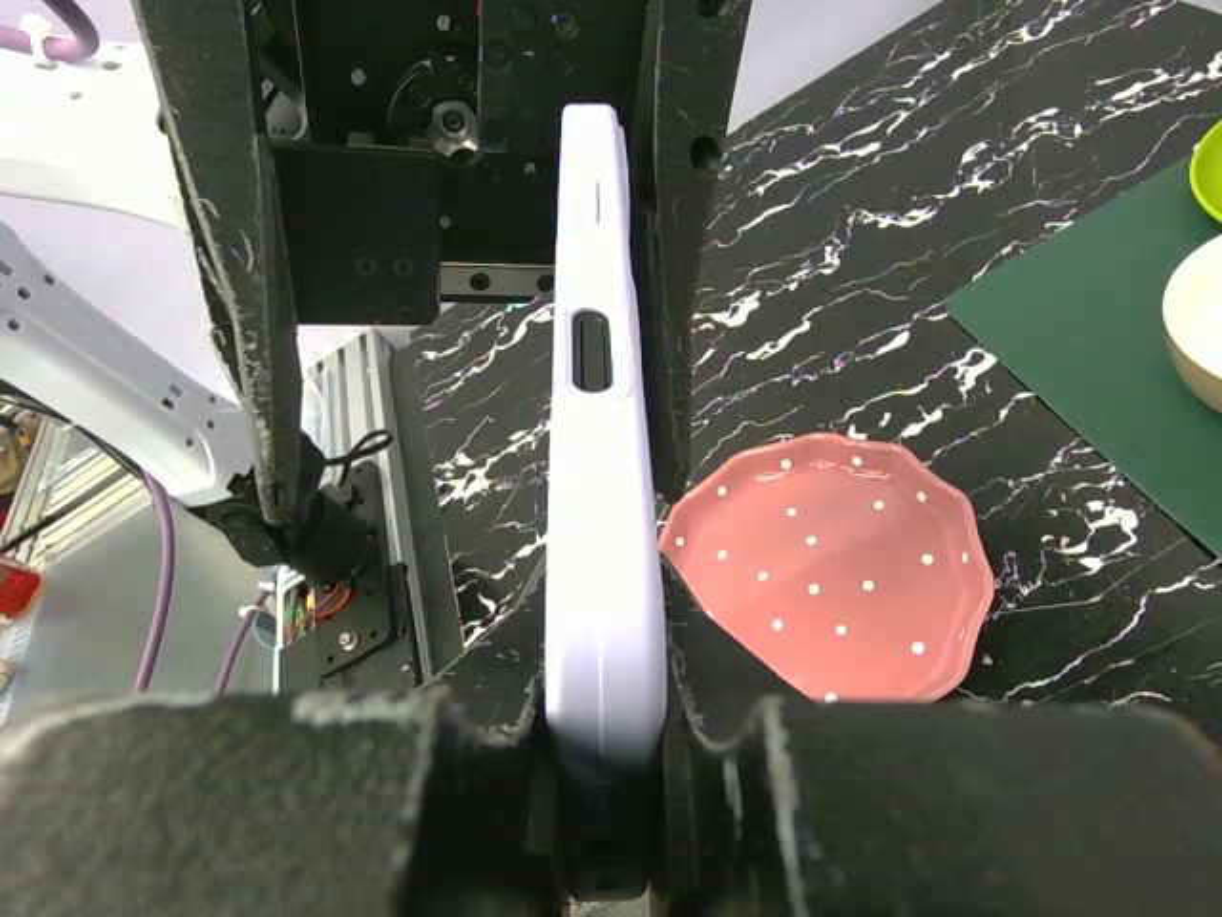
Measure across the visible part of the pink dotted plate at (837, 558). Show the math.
True size: about 18.8 cm
Edge pixels: (726, 463), (969, 667)
Size in pixels = sqrt((969 - 726)^2 + (667 - 463)^2) = 317 px
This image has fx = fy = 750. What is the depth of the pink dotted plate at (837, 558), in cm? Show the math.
Depth = focal length * true size / size in pixels = 750 * 18.8 / 317 = 44.5 cm
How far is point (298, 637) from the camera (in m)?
0.599
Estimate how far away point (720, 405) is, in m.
0.548
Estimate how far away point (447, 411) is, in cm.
68.7
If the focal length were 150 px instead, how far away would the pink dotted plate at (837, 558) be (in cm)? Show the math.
Depth = focal length * true size / size in pixels = 150 * 18.8 / 317 = 8.9 cm
